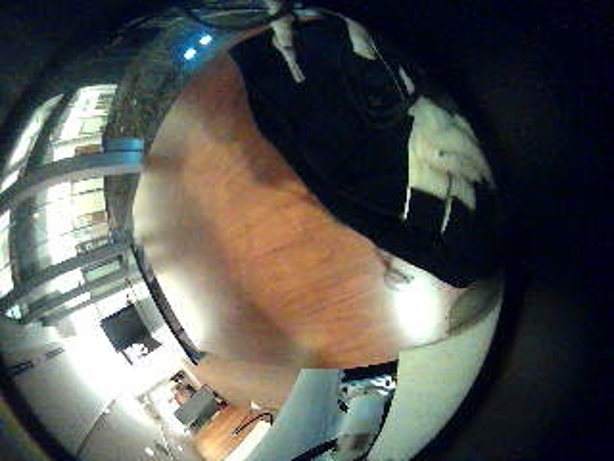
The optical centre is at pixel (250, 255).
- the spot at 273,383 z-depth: 1578 mm
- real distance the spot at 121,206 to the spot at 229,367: 2857 mm
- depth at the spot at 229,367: 2125 mm
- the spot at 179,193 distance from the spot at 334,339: 355 mm
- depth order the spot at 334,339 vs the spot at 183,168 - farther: The spot at 183,168
